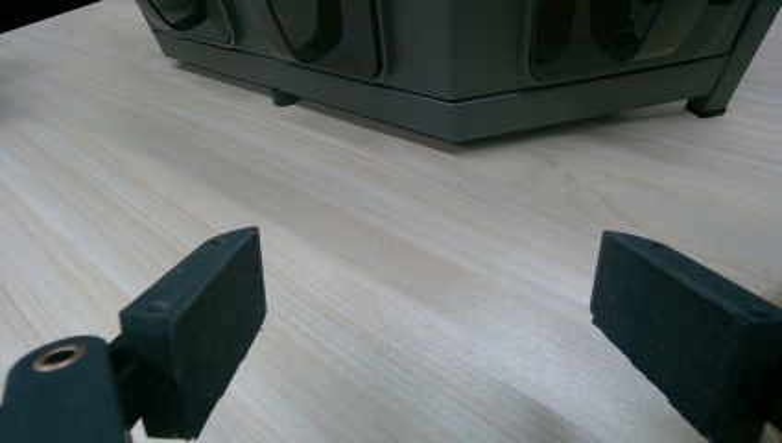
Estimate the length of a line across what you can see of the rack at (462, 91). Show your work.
Physical size ≈ 25.0 cm
Edge pixels: (216, 71), (744, 71)
Size in pixels = 744 - 216 = 528 px
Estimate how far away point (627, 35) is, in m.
0.127
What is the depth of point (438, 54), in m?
0.135
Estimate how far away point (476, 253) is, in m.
0.128
